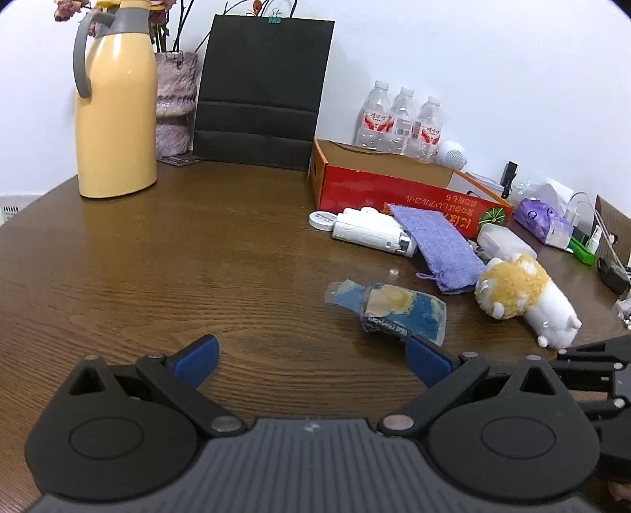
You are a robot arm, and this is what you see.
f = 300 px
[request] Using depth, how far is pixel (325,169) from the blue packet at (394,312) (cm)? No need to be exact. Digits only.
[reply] 22
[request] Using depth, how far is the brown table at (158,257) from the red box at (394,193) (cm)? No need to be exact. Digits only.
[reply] 31
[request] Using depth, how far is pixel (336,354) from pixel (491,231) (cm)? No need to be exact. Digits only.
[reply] 33
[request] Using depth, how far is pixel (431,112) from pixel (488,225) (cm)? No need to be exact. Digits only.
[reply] 37
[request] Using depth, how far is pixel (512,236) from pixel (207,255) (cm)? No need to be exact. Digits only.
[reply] 42
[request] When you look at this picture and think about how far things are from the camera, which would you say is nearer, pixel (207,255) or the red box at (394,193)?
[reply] pixel (207,255)
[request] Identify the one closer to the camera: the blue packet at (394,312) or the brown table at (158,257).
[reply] blue packet
